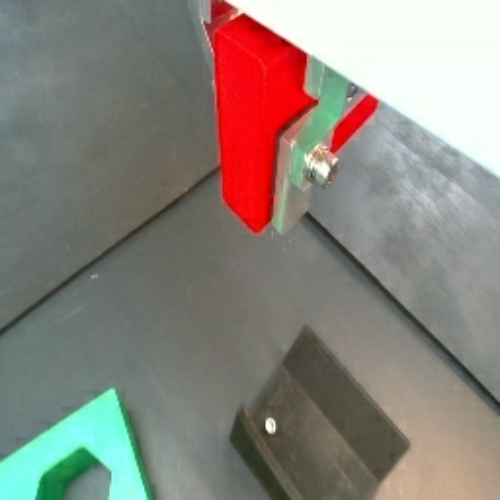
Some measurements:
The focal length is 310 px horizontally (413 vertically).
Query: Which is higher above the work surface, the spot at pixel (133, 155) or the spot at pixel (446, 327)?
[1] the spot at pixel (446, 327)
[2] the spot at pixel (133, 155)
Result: 2
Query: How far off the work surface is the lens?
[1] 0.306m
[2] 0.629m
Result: 1
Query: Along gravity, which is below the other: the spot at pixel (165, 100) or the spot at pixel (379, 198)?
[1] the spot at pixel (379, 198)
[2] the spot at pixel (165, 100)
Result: 1
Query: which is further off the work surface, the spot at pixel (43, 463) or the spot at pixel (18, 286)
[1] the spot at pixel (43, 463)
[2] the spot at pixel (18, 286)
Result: 1
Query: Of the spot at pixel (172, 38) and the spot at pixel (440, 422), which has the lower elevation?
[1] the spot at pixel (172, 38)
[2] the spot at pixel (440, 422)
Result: 2
